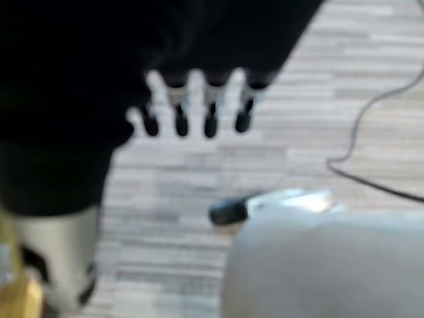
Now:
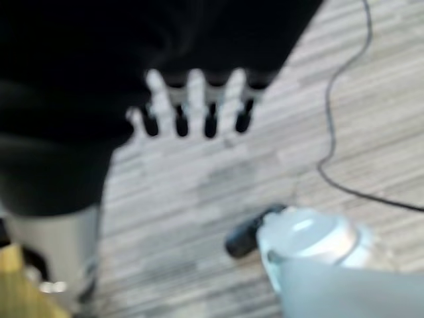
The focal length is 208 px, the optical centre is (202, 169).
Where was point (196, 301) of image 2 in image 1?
[168, 246]
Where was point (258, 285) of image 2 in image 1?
[226, 253]
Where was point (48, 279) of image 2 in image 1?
on the gripper
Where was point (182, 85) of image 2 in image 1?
on the gripper
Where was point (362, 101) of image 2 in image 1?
[385, 133]
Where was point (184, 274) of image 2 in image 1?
[166, 221]
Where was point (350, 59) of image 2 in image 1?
[393, 89]
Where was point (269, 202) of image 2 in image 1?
[264, 190]
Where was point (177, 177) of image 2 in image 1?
[190, 137]
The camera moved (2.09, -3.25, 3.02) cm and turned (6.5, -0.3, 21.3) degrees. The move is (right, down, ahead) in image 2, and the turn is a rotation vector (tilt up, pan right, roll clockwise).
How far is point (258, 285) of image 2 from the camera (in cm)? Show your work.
In image 1: (226, 253)
Lens distortion: small
Corrected for the turn = (226, 253) rotated by (-6.5, 0.3, -21.3) degrees = (263, 266)
Disparity in y = 266 - 285 = -19 px
Pixels from centre = 266 - 169 = 97 px
Depth = (focal length * move down - pixels from centre * move ahead) / disparity = (208 * (-3.25) - 97 * 3.02) / (-19) = (-676 - 292.94) / (-19) = -968.94 / (-19) = 51.0 cm
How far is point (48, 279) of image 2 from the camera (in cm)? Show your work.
In image 1: it moves with the camera, so can't triangulate
Depth by eye ~ 9.9 cm
